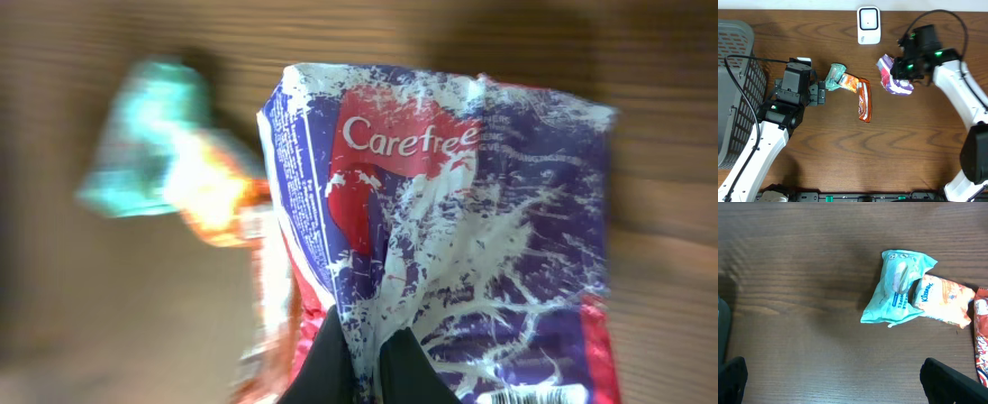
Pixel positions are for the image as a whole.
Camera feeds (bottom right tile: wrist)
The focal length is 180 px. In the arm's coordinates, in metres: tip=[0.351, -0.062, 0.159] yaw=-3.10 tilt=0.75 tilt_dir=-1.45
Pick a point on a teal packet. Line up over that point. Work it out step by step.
Teal packet: at (895, 289)
Where the gripper would land: (840, 362)
Offset right in the image: about 0.073 m
Offset up in the image: about 0.090 m
Image right, in the arm's axes = (cos(yaw), sin(yaw)) = (cos(-3.10), sin(-3.10)) = (-0.999, -0.042)
Image up, in the arm's axes = (-sin(yaw), cos(yaw)) = (0.042, -0.999)
Move = offset right * image right + offset up * image up = 0.073 * (-0.999, -0.042) + 0.090 * (0.042, -0.999) = (-0.069, -0.093) m
Target = tip + move = (0.351, -0.062) + (-0.069, -0.093) = (0.282, -0.155) m
Distance to move = sqrt((-0.069)^2 + (-0.093)^2) = 0.116 m
Lined up before moving (within 0.02 m)? 0.116 >= 0.02, so no
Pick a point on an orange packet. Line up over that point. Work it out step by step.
Orange packet: at (943, 300)
Where the gripper would land: (840, 362)
Offset right in the image: about 0.135 m
Offset up in the image: about 0.077 m
Image right, in the arm's axes = (cos(yaw), sin(yaw)) = (cos(-3.10), sin(-3.10)) = (-0.999, -0.042)
Image up, in the arm's axes = (-sin(yaw), cos(yaw)) = (0.042, -0.999)
Move = offset right * image right + offset up * image up = 0.135 * (-0.999, -0.042) + 0.077 * (0.042, -0.999) = (-0.132, -0.083) m
Target = tip + move = (0.351, -0.062) + (-0.132, -0.083) = (0.219, -0.145) m
Distance to move = sqrt((-0.132)^2 + (-0.083)^2) = 0.156 m
Lined up before moving (within 0.02 m)? 0.156 >= 0.02, so no
